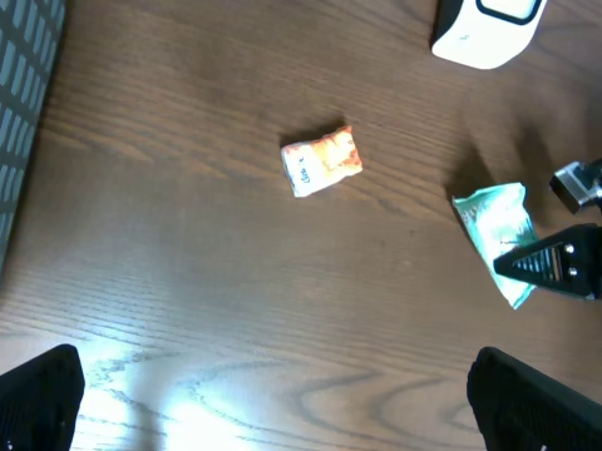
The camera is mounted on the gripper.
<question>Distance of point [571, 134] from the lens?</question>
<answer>About 530 mm</answer>
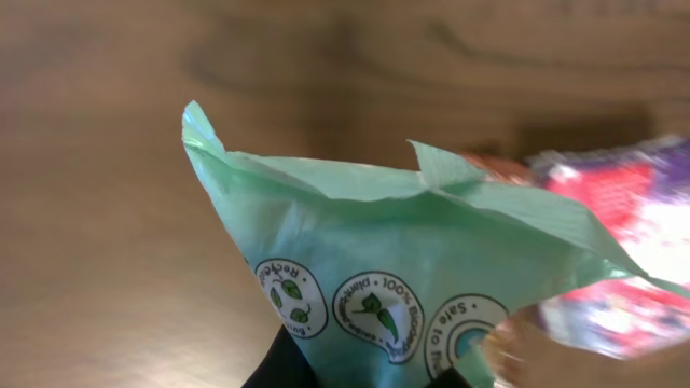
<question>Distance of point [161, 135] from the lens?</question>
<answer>About 214 mm</answer>
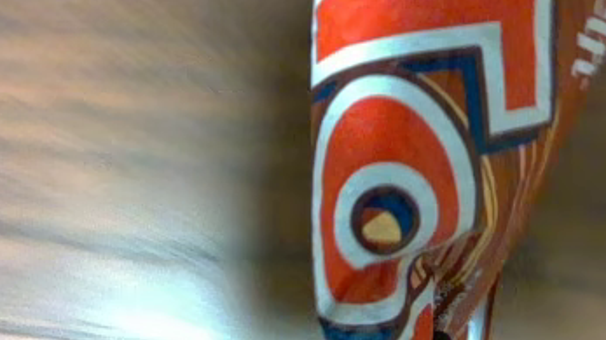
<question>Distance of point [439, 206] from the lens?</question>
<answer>About 67 mm</answer>
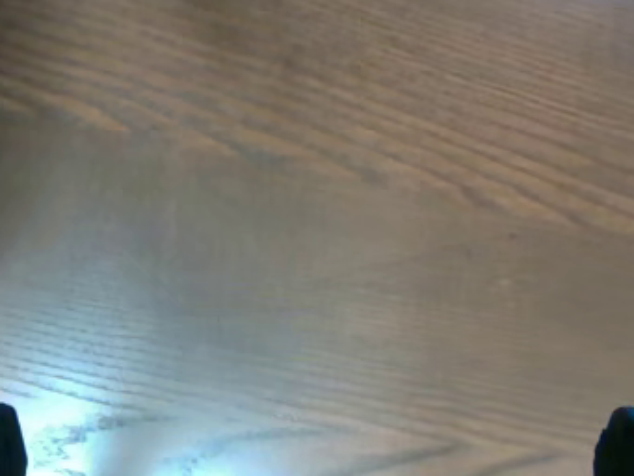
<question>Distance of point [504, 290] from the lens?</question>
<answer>About 464 mm</answer>
